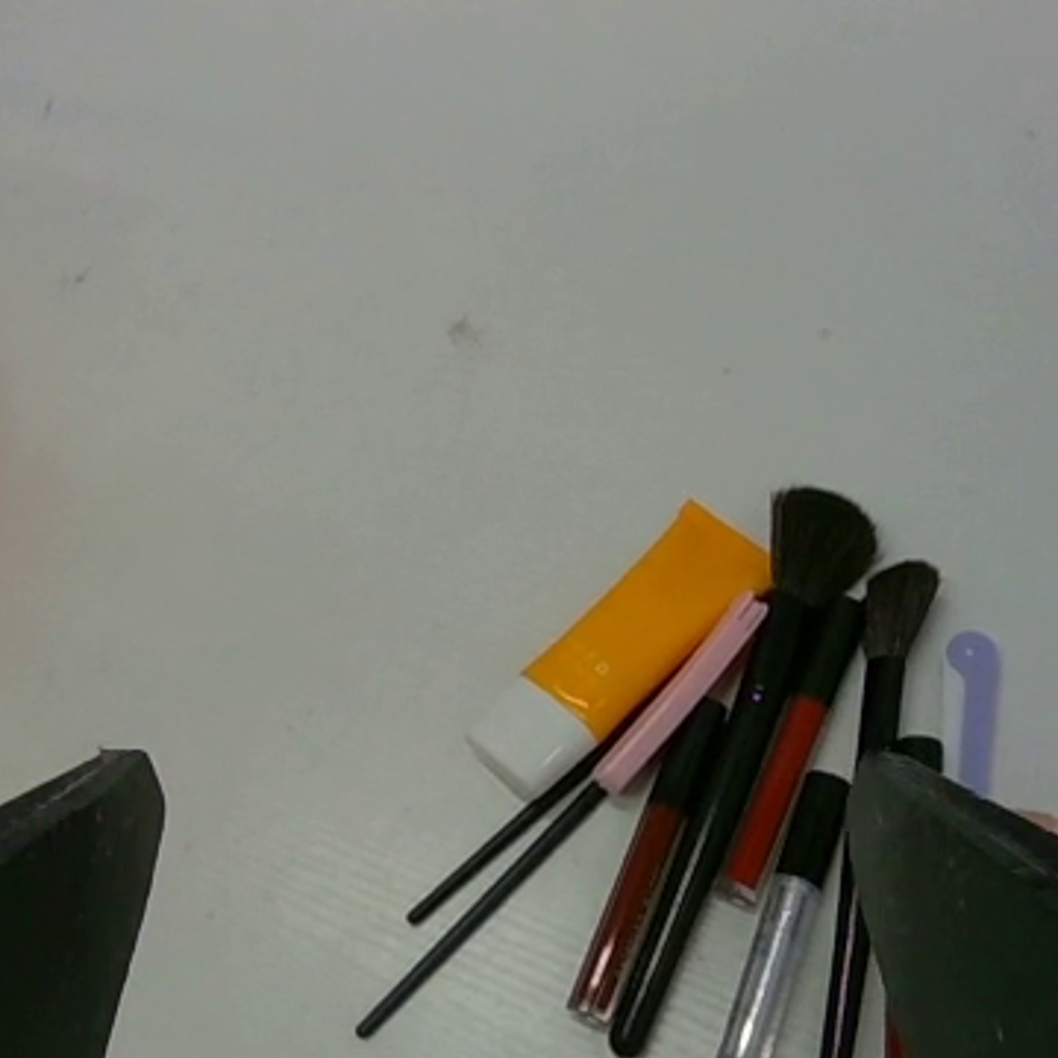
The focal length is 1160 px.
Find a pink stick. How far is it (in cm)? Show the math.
Pixel: (683, 695)
Opposite edges: (603, 788), (760, 602)
Apparent size = sqrt((760 - 603)^2 + (788 - 602)^2) = 243 px
Physical size: about 7.8 cm
Depth = focal length * physical size / apparent size = 1160 * 7.8 / 243 = 37.2 cm
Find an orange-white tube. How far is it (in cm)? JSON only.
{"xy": [653, 642], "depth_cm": 36.9}
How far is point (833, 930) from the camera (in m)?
0.331
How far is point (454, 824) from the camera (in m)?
0.369
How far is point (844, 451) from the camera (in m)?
0.407
